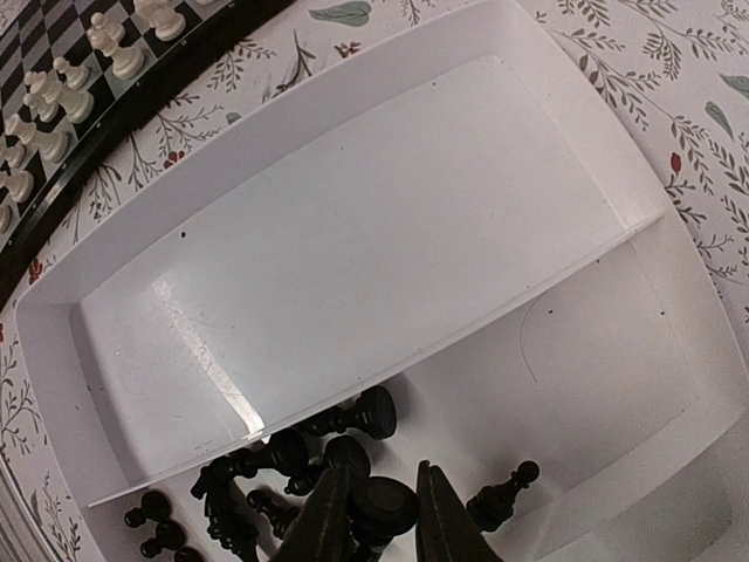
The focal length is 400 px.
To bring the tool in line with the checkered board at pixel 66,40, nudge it left.
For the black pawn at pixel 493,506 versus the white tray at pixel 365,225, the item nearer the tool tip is the black pawn.
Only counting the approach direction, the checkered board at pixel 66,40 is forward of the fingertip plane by 182 mm.
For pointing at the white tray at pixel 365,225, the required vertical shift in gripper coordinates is up.
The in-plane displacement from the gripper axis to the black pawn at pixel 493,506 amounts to 40 mm right and 38 mm down.
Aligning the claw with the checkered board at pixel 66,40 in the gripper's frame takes 222 mm left and 161 mm up.
